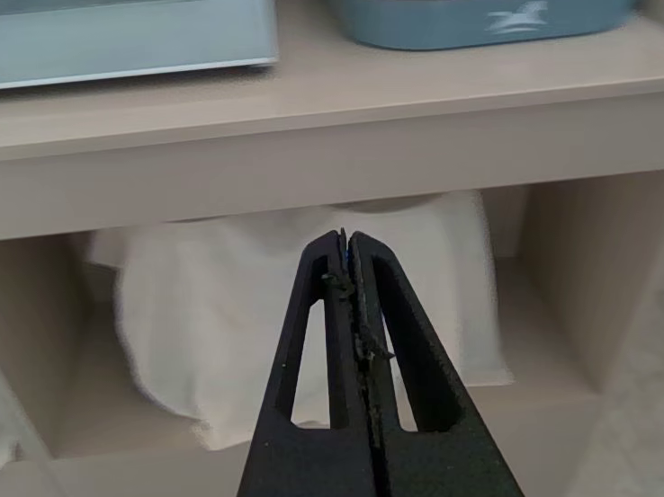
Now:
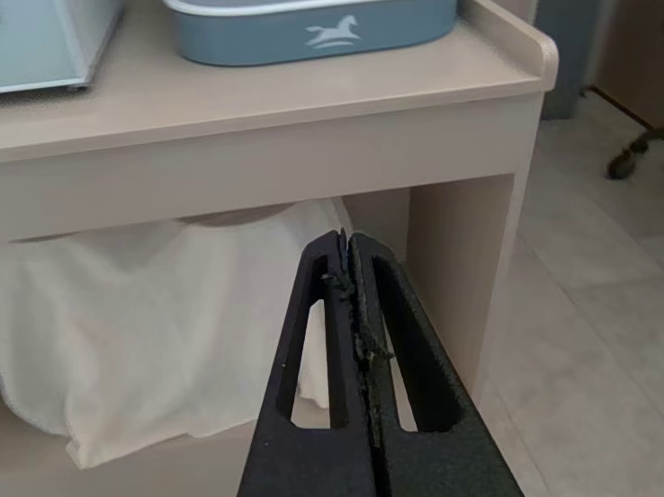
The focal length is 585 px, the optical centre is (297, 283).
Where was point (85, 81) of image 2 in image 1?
[271, 62]
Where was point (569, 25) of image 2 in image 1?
hidden
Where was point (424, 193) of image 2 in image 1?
[552, 188]
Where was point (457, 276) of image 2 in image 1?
[591, 271]
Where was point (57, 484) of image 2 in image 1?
[180, 465]
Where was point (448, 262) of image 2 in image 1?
[579, 258]
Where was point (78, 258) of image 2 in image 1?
[226, 240]
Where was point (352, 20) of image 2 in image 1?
[541, 5]
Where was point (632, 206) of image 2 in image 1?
out of view
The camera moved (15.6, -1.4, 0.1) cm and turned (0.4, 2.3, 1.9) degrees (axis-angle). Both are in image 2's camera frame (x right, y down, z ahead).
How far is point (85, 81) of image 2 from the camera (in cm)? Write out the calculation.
In image 1: (271, 62)
Lens distortion: small
Without the rotation = (271, 62) rotated by (-0.4, -2.3, -1.9) degrees = (240, 67)
Disparity in x = 240 − 85 = 155 px
Pixels from centre = 240 − 297 = -57 px
Depth = (focal length × move right − pixels from centre × move ahead) ÷ disparity = (585 × 15.6 − (-57) × 0.1) ÷ 155 = (9126 − (-5.7)) ÷ 155 = 9131.7 ÷ 155 = 58.9 cm
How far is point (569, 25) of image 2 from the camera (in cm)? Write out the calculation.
In image 1: hidden, so can't triangulate
Depth ≈ 220.7 cm
